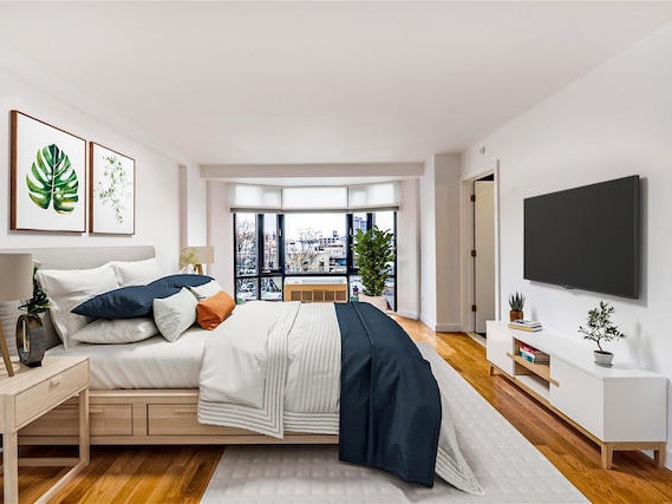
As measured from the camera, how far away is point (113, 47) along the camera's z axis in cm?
238

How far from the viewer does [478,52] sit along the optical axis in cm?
256

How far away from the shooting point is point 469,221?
5.31m

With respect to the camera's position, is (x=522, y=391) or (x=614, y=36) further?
(x=522, y=391)

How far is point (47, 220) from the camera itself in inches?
106

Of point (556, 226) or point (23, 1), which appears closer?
point (23, 1)

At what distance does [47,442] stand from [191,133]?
314 cm

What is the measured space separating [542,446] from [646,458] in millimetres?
543

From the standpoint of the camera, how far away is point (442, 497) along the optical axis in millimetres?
1930

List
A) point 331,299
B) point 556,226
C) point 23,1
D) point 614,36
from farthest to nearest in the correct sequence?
point 331,299 > point 556,226 > point 614,36 > point 23,1

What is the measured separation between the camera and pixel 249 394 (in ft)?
7.20

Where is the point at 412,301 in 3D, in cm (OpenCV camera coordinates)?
(126, 82, 652)

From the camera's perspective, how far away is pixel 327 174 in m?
5.86

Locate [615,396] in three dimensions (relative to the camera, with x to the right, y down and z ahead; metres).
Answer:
(1.56, 0.80, 2.24)

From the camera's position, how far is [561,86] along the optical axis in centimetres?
317

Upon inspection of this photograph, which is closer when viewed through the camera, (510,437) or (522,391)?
(510,437)

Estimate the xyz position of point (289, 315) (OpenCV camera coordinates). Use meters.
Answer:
(-0.36, 0.50, 3.06)

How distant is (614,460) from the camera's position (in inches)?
91.2

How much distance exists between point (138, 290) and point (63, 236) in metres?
0.90

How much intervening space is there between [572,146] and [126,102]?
365 cm

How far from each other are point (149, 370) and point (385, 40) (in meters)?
2.43

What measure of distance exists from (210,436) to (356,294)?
518 centimetres

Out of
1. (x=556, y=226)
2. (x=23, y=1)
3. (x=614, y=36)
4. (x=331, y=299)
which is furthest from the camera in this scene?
(x=331, y=299)
